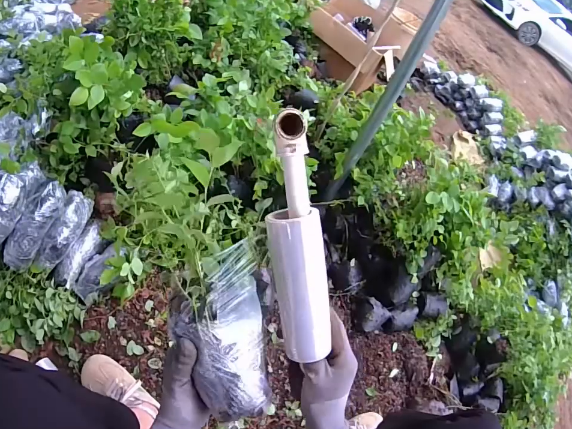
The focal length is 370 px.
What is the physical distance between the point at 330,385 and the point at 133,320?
1.754 feet

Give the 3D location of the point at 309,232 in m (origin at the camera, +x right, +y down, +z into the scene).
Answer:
(0.022, 0.017, 0.343)

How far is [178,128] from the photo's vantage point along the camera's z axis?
62.3 cm

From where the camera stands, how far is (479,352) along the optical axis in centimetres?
105.3

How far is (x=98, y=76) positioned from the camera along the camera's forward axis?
59.8cm

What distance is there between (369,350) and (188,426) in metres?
0.68

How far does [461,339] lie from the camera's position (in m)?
1.09

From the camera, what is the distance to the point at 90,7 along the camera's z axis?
52.66 inches

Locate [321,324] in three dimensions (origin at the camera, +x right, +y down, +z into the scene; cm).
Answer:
(3.8, 11.0, 36.5)

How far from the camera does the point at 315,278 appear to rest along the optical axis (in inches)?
13.92

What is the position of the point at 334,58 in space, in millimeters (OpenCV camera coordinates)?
(275, -781, 1726)

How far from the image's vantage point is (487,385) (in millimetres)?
953

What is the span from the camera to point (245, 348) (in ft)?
1.16

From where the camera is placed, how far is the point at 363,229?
0.96 metres
